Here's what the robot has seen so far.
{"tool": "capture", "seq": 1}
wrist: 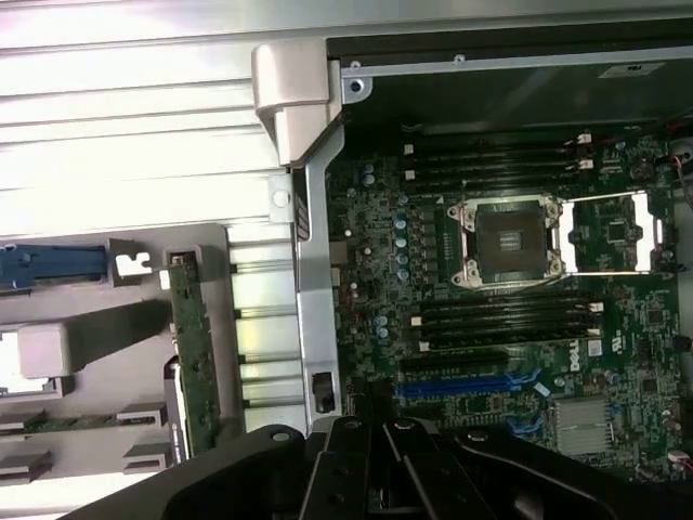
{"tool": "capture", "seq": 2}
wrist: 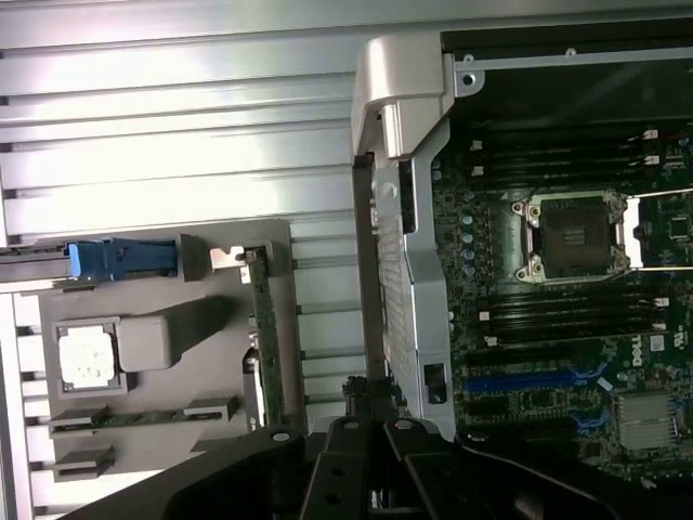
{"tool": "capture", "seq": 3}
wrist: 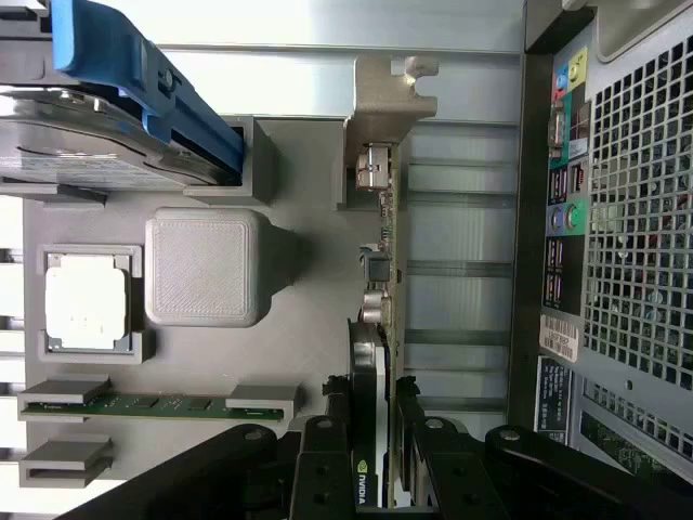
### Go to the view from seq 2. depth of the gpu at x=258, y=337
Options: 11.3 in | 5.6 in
11.3 in

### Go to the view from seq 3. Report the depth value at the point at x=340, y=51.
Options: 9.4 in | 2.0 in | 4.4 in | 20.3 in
9.4 in

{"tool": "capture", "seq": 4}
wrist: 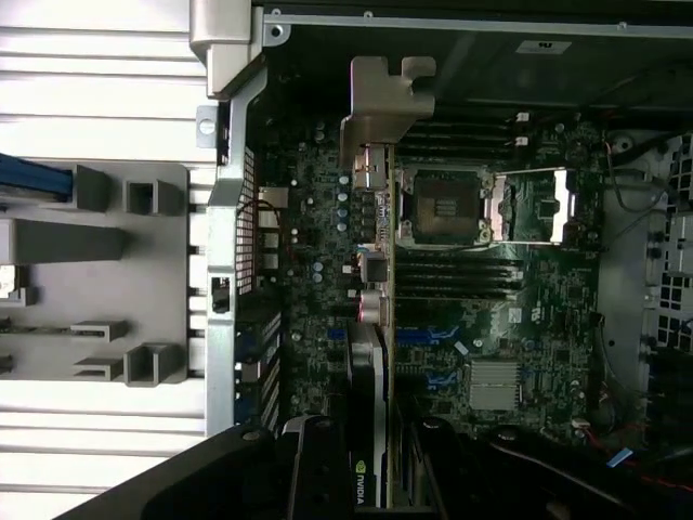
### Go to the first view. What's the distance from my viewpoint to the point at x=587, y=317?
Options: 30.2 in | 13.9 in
13.9 in

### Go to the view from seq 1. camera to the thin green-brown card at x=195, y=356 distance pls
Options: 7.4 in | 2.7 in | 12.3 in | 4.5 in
12.3 in

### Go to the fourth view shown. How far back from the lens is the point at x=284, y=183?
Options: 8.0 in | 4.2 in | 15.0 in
15.0 in

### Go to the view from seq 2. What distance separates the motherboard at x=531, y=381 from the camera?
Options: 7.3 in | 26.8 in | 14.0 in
14.0 in

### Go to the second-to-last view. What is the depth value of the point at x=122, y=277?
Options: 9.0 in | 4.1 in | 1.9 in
9.0 in

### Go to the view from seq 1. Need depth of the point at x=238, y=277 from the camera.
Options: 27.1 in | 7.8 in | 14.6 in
14.6 in

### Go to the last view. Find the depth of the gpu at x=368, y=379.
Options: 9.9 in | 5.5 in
5.5 in

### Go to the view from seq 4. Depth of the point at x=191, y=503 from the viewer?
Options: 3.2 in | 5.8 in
3.2 in

